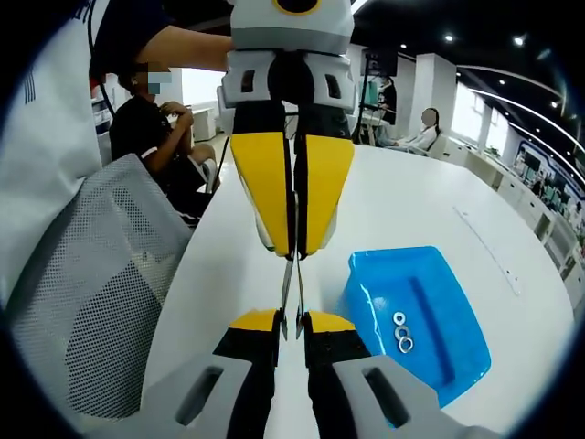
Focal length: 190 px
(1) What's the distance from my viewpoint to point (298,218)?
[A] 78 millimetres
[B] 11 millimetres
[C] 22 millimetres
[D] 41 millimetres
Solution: [A]
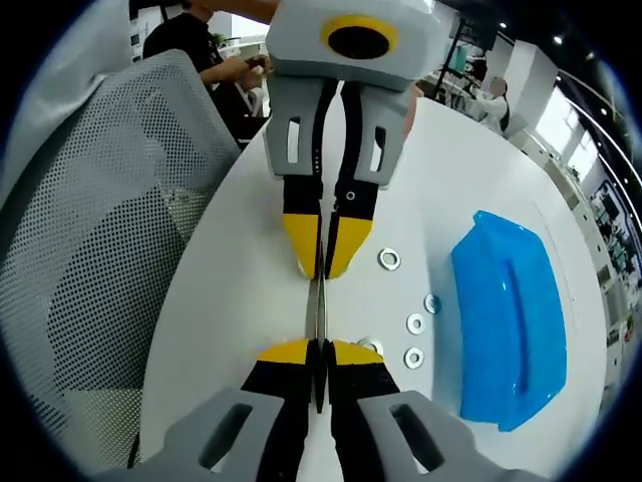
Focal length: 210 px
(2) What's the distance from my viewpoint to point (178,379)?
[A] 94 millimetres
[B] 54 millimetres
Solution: [A]
